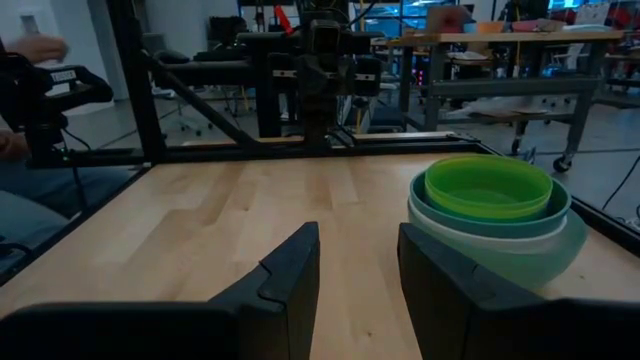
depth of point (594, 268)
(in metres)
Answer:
0.356
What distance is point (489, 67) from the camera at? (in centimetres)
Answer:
252.0
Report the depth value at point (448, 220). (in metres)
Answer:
0.299
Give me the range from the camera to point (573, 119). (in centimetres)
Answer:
236.8
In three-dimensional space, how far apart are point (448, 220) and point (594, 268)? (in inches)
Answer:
8.0
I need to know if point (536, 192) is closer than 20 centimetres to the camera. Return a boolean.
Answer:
False
